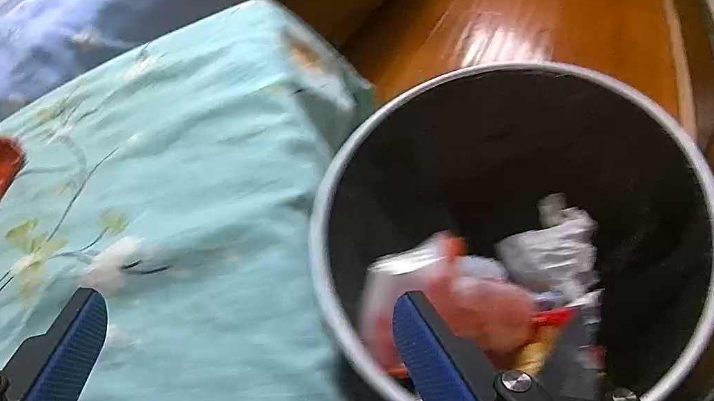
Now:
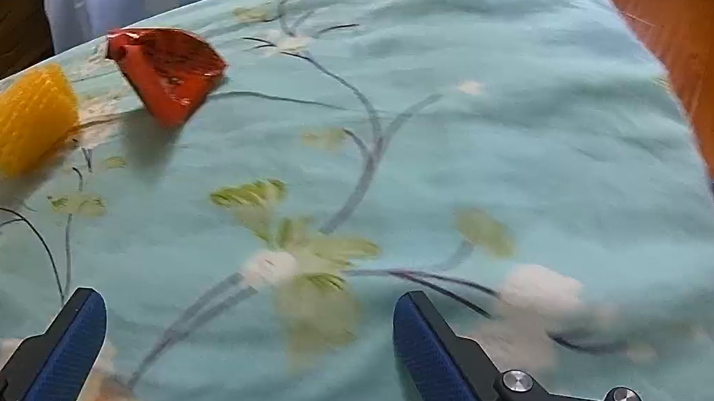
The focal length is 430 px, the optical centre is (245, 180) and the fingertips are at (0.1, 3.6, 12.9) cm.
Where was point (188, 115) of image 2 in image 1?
[4, 190]
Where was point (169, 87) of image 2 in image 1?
out of view
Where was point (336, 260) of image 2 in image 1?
[48, 253]
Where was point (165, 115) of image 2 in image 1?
out of view
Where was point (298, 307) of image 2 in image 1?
[25, 279]
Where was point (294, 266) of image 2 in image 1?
[30, 260]
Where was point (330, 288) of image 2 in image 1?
[38, 267]
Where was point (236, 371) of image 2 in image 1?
[3, 318]
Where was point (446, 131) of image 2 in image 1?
[113, 169]
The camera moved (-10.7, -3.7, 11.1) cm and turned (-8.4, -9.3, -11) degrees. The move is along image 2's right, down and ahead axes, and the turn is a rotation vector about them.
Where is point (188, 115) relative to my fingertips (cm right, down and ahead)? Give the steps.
Same point in image 1: (4, 190)
Lens distortion: too large to triangulate
Depth by eye ≈ 21.8 cm
Right of the camera = (x - centre x) × depth / focal length = (188 - 245) × 21.8 / 430 = -2.9 cm
Down from the camera = (y - centre y) × depth / focal length = (115 - 180) × 21.8 / 430 = -3.3 cm
From the fingertips = (right, down, depth) - fingertips = (-2.9, -3.3, 21.8) - (0.1, 3.6, 12.9) = (-3.0, -6.9, 8.9) cm
Between the fingers? no
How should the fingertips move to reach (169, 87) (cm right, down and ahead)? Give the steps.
Same point in image 1: out of view, so can't triangulate
Depth by eye ≈ 21.4 cm
Right of the camera ≈ -3.9 cm
Down from the camera ≈ -4.8 cm
From the fingertips = (right, down, depth) - fingertips = (-3.9, -4.8, 21.4) - (0.1, 3.6, 12.9) = (-4.0, -8.4, 8.5) cm
Between the fingers? no
